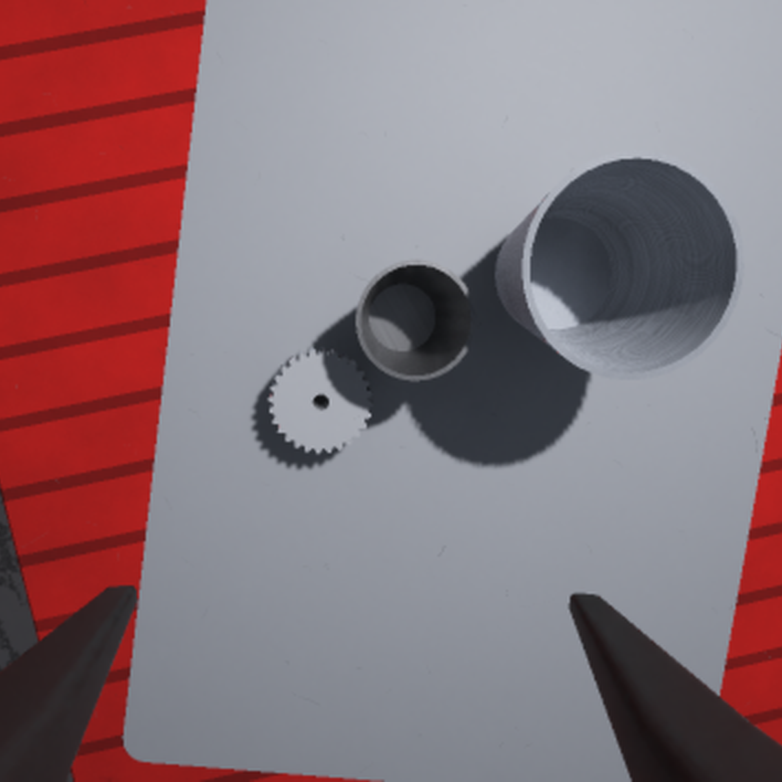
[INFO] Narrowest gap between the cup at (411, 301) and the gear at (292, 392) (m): 0.011
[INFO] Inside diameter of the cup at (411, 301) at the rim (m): 0.050
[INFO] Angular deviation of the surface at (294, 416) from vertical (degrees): 90
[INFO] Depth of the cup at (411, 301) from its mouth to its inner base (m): 0.045
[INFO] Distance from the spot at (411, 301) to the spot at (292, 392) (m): 0.076
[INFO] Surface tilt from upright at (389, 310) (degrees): 90
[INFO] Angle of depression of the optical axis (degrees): 80
